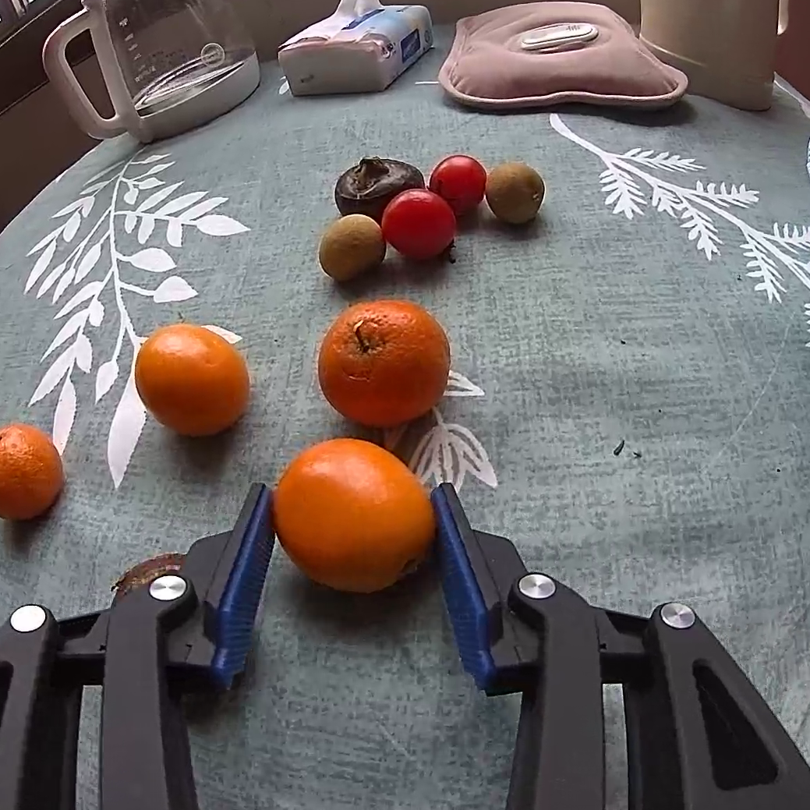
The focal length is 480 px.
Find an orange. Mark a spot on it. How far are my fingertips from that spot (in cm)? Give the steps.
Where the fingertips would meet: at (352, 510), depth ≈ 12.9 cm
Orange: at (355, 519), depth ≈ 10.4 cm
Forward = object depth - fingertip depth = 10.4 - 12.9 = -2.5 cm
Right of the fingertips ≈ 0.0 cm
Down from the fingertips ≈ -0.5 cm
Distance = √(forward² + right² + down²) = √((-2.5)² + 0.0² + (-0.5)²) = 2.5 cm
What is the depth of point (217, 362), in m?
0.151
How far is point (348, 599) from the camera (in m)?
0.119
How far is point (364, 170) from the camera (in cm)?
20.4
